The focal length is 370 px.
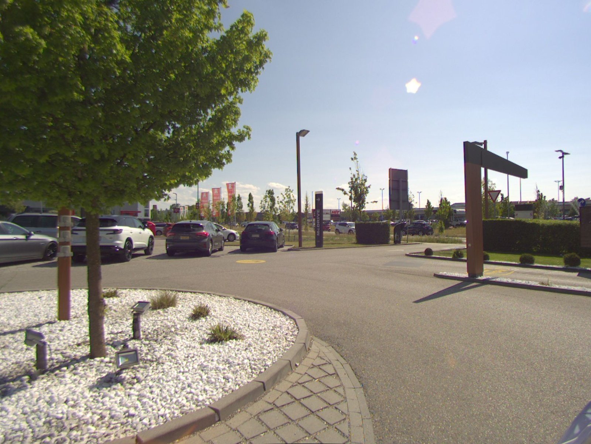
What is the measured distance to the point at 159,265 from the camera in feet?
39.2

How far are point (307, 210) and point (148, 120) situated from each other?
42.4 metres

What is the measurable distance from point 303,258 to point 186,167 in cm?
1085

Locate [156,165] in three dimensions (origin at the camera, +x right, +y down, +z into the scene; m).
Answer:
(-1.35, -0.53, 3.61)

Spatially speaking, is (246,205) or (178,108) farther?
(246,205)

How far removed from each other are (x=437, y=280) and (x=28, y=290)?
28.9ft

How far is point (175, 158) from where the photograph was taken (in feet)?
11.0

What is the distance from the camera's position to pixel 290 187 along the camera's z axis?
3237 cm

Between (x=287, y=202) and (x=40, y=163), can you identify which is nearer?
(x=40, y=163)

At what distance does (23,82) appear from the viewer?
7.07 ft

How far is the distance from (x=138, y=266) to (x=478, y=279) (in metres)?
9.75

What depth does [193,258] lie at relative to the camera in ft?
46.8

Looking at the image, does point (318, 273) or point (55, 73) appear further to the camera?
point (318, 273)

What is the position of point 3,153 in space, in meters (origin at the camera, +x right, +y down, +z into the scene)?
(-2.12, -0.48, 2.74)

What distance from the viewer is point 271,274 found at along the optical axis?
32.2 ft

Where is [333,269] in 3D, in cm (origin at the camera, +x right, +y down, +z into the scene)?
(113, 134, 1069)

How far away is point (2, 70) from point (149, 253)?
14.5 metres

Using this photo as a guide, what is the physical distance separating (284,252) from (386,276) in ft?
26.8

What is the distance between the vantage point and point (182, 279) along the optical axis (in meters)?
9.01

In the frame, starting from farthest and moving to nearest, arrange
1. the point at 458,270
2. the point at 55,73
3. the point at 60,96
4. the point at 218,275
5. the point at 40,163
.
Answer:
the point at 458,270 → the point at 218,275 → the point at 40,163 → the point at 60,96 → the point at 55,73

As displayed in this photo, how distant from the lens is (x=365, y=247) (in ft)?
66.5

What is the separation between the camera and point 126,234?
13216 millimetres

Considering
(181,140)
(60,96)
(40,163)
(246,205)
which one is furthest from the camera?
(246,205)
